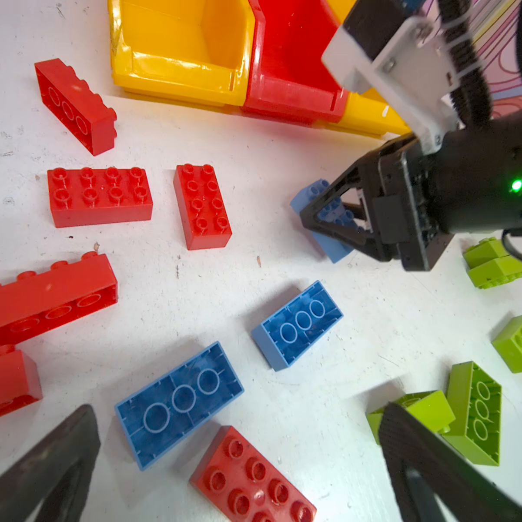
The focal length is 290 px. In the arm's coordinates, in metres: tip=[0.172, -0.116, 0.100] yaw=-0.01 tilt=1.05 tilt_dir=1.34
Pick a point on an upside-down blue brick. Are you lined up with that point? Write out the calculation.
Upside-down blue brick: at (180, 401)
Where the gripper would land, going straight down: (186, 433)
Error right in the image ≈ -0.002 m
Error up in the image ≈ 0.015 m
Image right, in the arm's axes = (cos(yaw), sin(yaw)) = (cos(-0.01), sin(-0.01)) = (1.000, -0.010)
Image up, in the arm's axes = (-sin(yaw), cos(yaw)) = (0.010, 1.000)
Move = error right * image right + error up * image up = -0.002 * (1.000, -0.010) + 0.015 * (0.010, 1.000) = (-0.002, 0.015) m
Target = tip + move = (0.172, -0.116) + (-0.002, 0.015) = (0.170, -0.101) m
Distance to move = sqrt((-0.002)^2 + 0.015^2) = 0.015 m
Lined up (within 0.02 m)? 0.015 < 0.02, so yes
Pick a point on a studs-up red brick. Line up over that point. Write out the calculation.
Studs-up red brick: at (252, 479)
Where the gripper would land, going straight down: (186, 433)
Error right in the image ≈ 0.038 m
Error up in the image ≈ -0.020 m
Image right, in the arm's axes = (cos(yaw), sin(yaw)) = (cos(-0.01), sin(-0.01)) = (1.000, -0.010)
Image up, in the arm's axes = (-sin(yaw), cos(yaw)) = (0.010, 1.000)
Move = error right * image right + error up * image up = 0.038 * (1.000, -0.010) + (-0.020) * (0.010, 1.000) = (0.038, -0.020) m
Target = tip + move = (0.172, -0.116) + (0.038, -0.020) = (0.210, -0.136) m
Distance to move = sqrt(0.038^2 + (-0.020)^2) = 0.043 m
Lined up before moving (within 0.02 m)? 0.043 >= 0.02, so no
